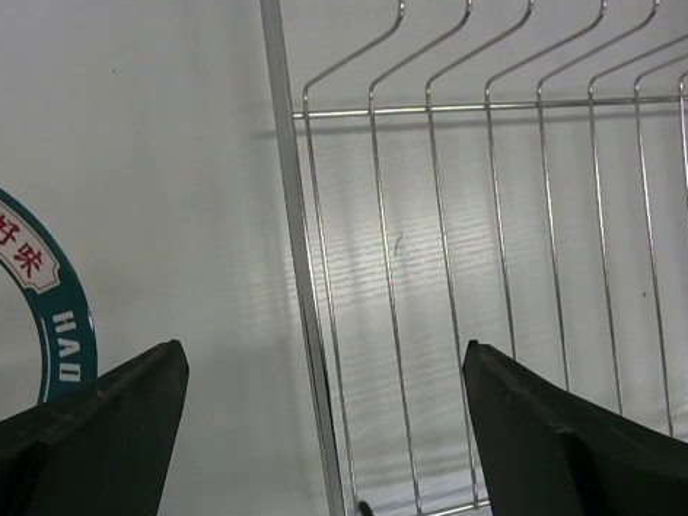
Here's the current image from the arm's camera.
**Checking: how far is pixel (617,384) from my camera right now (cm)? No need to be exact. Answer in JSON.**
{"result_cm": 32}

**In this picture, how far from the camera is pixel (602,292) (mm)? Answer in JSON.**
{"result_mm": 324}

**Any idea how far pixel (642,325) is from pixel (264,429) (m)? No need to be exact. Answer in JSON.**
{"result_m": 0.22}

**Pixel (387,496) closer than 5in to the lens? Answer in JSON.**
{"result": false}

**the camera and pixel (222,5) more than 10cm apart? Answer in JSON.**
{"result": true}

